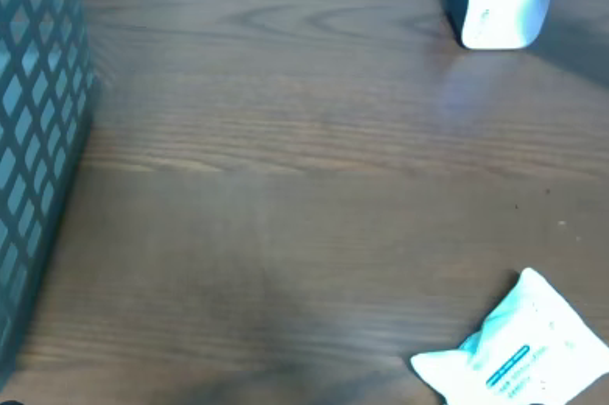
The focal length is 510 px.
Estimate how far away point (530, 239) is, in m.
0.41
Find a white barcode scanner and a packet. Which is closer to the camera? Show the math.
White barcode scanner: pixel (494, 0), depth ~ 51.8 cm
Packet: pixel (533, 359), depth ~ 32.8 cm
Comparison: 32.8 < 51.8
Closer: packet
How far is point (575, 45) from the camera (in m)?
0.57
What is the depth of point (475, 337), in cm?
34.8
